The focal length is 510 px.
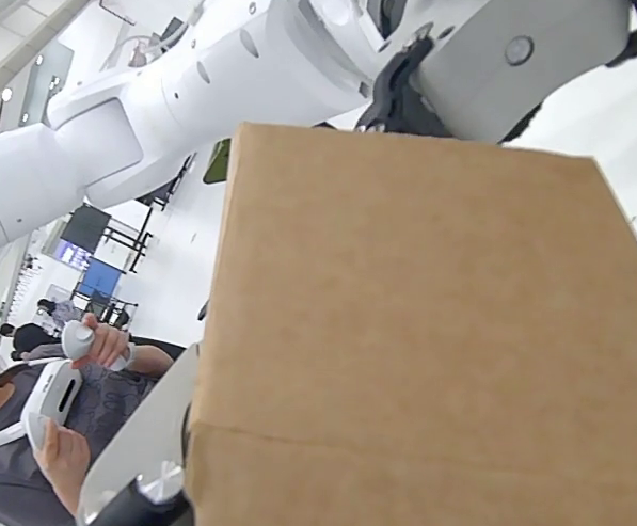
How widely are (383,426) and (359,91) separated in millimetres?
314

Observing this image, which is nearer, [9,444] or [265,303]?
[265,303]

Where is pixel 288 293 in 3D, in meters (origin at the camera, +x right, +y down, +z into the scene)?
(-0.005, 0.005, 0.080)

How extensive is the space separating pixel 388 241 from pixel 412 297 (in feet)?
0.045

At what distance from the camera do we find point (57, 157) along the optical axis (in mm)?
403

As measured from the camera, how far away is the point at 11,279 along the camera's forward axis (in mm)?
5073

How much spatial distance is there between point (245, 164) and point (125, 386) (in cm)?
88.2

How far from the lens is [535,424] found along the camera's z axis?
0.221 ft

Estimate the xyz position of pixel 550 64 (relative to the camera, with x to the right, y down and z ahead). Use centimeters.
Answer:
(7.0, -6.1, 17.0)

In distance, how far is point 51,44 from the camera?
5.768 m

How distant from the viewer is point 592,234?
101mm

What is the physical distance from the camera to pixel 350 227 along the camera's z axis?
9.4cm

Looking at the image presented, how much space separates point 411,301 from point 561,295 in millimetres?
26

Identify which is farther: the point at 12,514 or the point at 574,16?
the point at 12,514

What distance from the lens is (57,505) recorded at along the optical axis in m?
0.763

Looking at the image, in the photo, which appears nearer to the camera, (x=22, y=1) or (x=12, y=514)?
(x=12, y=514)

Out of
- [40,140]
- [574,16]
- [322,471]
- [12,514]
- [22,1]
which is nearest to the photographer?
[322,471]

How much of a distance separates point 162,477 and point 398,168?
2.98 inches

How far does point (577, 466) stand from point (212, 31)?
13.53 inches

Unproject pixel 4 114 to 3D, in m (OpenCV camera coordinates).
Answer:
(-3.551, -1.730, 5.455)

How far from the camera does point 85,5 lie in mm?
6055

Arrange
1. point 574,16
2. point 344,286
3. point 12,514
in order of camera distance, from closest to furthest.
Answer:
1. point 344,286
2. point 574,16
3. point 12,514

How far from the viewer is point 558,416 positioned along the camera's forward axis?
69 mm
